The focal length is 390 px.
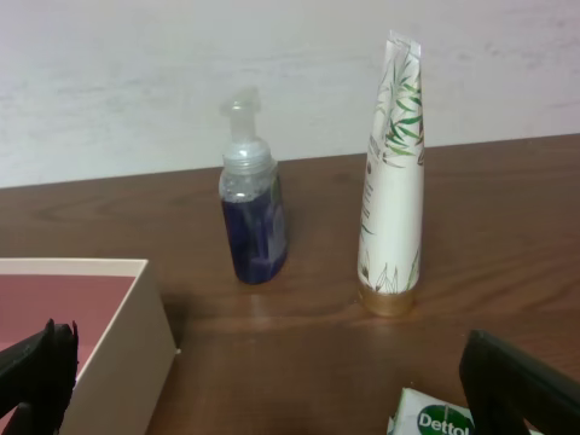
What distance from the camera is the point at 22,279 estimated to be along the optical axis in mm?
267

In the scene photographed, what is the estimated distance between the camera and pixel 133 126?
554mm

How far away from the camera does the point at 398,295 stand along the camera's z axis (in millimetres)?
311

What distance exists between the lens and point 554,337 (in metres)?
0.299

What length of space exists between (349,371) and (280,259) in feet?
0.426

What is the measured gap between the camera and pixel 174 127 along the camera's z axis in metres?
0.558

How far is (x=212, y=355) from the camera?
303mm

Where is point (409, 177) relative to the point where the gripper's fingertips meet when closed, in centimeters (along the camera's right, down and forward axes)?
(8.3, -6.1, 16.7)

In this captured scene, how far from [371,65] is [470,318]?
35.6cm

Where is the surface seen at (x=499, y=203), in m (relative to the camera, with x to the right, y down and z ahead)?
(0.239, -0.016, 0.461)

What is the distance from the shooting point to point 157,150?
57.6cm

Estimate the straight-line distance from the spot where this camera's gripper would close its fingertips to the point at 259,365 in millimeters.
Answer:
214

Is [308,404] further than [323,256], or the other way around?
[323,256]

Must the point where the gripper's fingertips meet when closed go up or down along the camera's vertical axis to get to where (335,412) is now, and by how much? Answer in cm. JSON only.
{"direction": "down", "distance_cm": 9.3}

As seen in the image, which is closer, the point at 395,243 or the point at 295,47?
the point at 395,243

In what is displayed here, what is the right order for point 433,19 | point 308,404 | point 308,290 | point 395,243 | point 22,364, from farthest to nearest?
point 433,19 > point 308,290 > point 395,243 > point 308,404 > point 22,364

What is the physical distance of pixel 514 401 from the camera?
79mm

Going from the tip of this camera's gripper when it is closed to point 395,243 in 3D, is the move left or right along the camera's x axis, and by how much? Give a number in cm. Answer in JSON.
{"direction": "right", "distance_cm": 8.1}

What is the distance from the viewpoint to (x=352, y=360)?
29.2 centimetres

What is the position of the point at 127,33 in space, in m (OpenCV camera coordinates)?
(-0.209, -0.237, 0.489)

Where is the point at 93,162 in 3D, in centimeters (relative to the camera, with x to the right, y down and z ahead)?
(-30.0, -8.4, 57.9)

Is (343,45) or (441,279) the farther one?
(343,45)

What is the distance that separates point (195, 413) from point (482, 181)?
433 millimetres

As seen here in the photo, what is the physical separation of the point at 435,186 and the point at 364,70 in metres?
0.182

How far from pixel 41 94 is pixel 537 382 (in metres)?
0.629

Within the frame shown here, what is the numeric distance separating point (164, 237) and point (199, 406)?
0.229 m

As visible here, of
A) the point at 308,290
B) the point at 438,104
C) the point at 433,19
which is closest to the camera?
the point at 308,290
